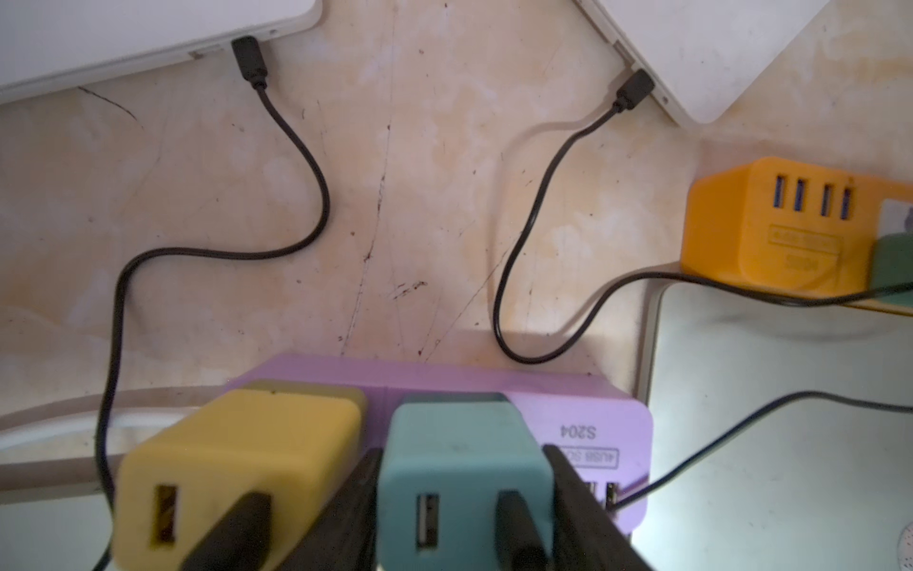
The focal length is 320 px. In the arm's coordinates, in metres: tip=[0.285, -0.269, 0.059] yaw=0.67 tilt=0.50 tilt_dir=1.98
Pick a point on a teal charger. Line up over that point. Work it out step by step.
Teal charger: pixel (459, 430)
Spot straight below the gripper: (460, 464)
Gap right in the image ≈ -0.001 m
Gap up in the image ≈ 0.013 m
Image right, in the arm's axes = (cos(yaw), sin(yaw)) = (cos(0.67), sin(0.67)) = (0.784, 0.621)
Image up, in the arm's axes = (-sin(yaw), cos(yaw)) = (-0.621, 0.784)
Move = gap right · image right + gap up · image up = -0.001 · (0.784, 0.621) + 0.013 · (-0.621, 0.784) = (-0.009, 0.010) m
New position = tip + move = (0.285, -0.269) + (-0.009, 0.010) = (0.276, -0.259) m
Distance to move = √((-0.009)² + 0.010²) = 0.013 m
Already lined up (within 0.02 m)? 0.013 < 0.02, so yes
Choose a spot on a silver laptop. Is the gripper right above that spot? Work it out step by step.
Silver laptop: pixel (768, 425)
Spot straight below the gripper: (460, 464)
Gap right in the image ≈ 0.150 m
Gap up in the image ≈ -0.012 m (as if seen from straight overhead; perspective puts the point's pixel above the landing spot)
Image right, in the arm's axes = (cos(yaw), sin(yaw)) = (cos(0.67), sin(0.67)) = (0.784, 0.621)
Image up, in the arm's axes = (-sin(yaw), cos(yaw)) = (-0.621, 0.784)
Move = gap right · image right + gap up · image up = 0.150 · (0.784, 0.621) + (-0.012) · (-0.621, 0.784) = (0.125, 0.084) m
New position = tip + move = (0.285, -0.269) + (0.125, 0.084) = (0.410, -0.185) m
Distance to move = √(0.125² + 0.084²) = 0.151 m
Lined up (within 0.02 m)? 0.151 ≥ 0.02, so no
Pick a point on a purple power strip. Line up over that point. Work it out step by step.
Purple power strip: pixel (568, 420)
Spot straight below the gripper: (460, 464)
Gap right in the image ≈ 0.045 m
Gap up in the image ≈ 0.002 m
Image right, in the arm's axes = (cos(yaw), sin(yaw)) = (cos(0.67), sin(0.67)) = (0.784, 0.621)
Image up, in the arm's axes = (-sin(yaw), cos(yaw)) = (-0.621, 0.784)
Move = gap right · image right + gap up · image up = 0.045 · (0.784, 0.621) + 0.002 · (-0.621, 0.784) = (0.034, 0.030) m
New position = tip + move = (0.285, -0.269) + (0.034, 0.030) = (0.319, -0.239) m
Distance to move = √(0.034² + 0.030²) = 0.045 m
Already lined up (within 0.02 m)? 0.045 ≥ 0.02, so no
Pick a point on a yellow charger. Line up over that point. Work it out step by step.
Yellow charger: pixel (237, 445)
Spot straight below the gripper: (460, 464)
Gap right in the image ≈ -0.051 m
Gap up in the image ≈ 0.018 m
Image right, in the arm's axes = (cos(yaw), sin(yaw)) = (cos(0.67), sin(0.67)) = (0.784, 0.621)
Image up, in the arm's axes = (-sin(yaw), cos(yaw)) = (-0.621, 0.784)
Move = gap right · image right + gap up · image up = -0.051 · (0.784, 0.621) + 0.018 · (-0.621, 0.784) = (-0.051, -0.018) m
New position = tip + move = (0.285, -0.269) + (-0.051, -0.018) = (0.234, -0.287) m
Distance to move = √((-0.051)² + (-0.018)²) = 0.054 m
Already lined up (within 0.02 m)? 0.054 ≥ 0.02, so no
